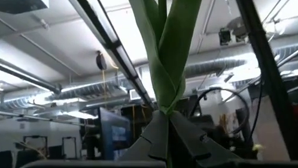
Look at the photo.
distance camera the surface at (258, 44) Around 50.1 centimetres.
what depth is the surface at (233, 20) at It's roughly 364.8 centimetres from the lens.
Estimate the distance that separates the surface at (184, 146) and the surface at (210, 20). About 388.1 centimetres apart.
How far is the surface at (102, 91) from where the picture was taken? The camera is 494.6 centimetres from the surface at (102, 91).
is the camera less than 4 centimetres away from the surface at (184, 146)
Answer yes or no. No.
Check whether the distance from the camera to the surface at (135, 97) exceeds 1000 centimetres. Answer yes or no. No.
